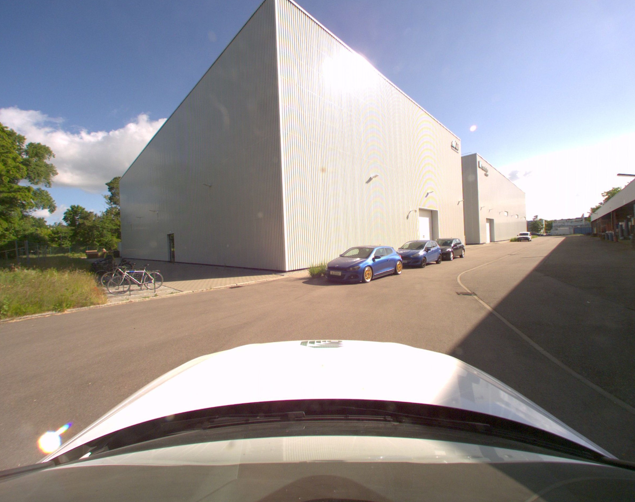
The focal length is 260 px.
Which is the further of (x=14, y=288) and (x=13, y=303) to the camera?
(x=14, y=288)

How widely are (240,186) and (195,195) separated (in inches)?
265

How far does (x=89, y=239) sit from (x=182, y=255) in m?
67.4

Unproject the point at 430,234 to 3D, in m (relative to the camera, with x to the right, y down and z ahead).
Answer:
(12.30, -1.79, 28.07)

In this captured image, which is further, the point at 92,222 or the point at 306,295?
the point at 92,222

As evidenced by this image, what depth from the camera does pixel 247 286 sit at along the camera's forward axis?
397 inches

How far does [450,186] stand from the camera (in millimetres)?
30942

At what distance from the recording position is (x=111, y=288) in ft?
36.5

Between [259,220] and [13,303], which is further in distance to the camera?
[259,220]

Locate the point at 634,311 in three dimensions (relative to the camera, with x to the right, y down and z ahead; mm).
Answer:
(5771, 1074, 4725)

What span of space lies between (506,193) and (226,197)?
63.3 metres

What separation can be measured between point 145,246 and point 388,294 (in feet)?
119

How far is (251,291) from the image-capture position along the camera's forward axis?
8.72 meters

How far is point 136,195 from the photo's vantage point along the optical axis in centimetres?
3645

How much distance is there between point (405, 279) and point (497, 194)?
52.6 meters

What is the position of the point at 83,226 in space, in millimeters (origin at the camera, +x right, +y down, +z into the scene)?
(-62858, -6434, 69221)

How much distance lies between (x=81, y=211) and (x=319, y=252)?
8937 centimetres

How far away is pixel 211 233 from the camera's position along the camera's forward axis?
63.4ft

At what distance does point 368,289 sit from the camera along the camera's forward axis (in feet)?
27.8

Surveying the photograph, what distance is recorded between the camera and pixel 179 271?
17181 mm

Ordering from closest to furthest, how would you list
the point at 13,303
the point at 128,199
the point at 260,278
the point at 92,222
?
the point at 13,303 < the point at 260,278 < the point at 128,199 < the point at 92,222

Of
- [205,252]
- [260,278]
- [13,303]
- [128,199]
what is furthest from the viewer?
[128,199]

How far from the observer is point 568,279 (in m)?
8.04
